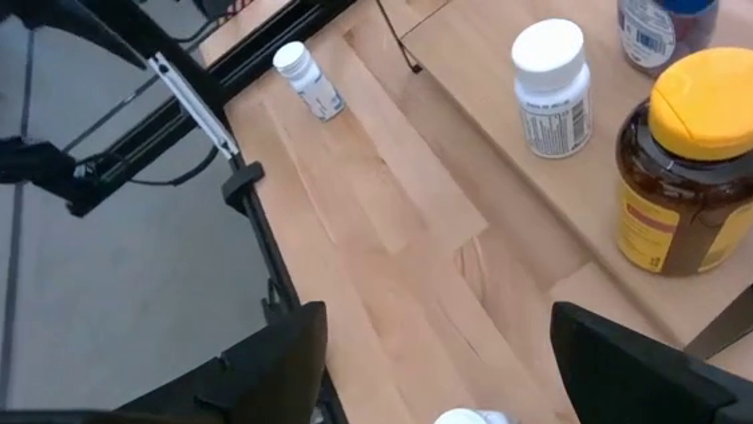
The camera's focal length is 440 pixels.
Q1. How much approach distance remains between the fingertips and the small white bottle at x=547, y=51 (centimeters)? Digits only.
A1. 20.2

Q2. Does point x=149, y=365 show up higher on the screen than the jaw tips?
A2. Nope.

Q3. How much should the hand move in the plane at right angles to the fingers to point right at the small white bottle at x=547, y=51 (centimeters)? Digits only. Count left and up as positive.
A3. [-7.9, 7.4]

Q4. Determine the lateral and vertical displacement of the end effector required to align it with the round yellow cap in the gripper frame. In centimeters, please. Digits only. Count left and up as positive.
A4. [-11.8, 5.2]

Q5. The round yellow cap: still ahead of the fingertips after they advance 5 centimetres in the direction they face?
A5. Yep.

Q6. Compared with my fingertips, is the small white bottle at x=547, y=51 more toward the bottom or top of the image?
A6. Top.

